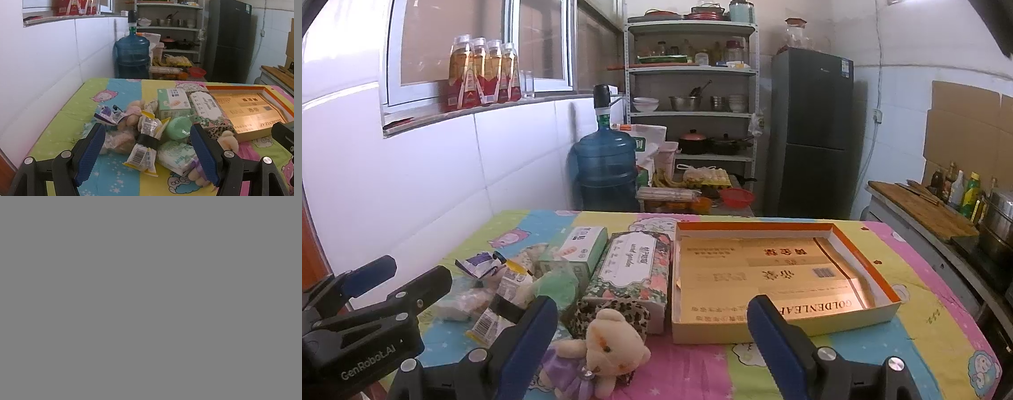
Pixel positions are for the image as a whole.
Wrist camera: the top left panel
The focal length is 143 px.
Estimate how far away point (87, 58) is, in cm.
61.4
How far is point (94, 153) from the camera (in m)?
0.085
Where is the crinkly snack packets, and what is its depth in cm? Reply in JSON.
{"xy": [145, 145], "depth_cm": 22.9}
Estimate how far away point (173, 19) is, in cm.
213.6
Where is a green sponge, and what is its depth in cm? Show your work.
Pixel: (178, 128)
Opposite edges: (174, 140), (181, 116)
Span in pixels = √((181 - 174)² + (140 - 116)²) = 25 px
True span ≈ 4.6 cm
Distance = focal length · true span / span in pixels = 143 · 4.6 / 25 = 26.3 cm
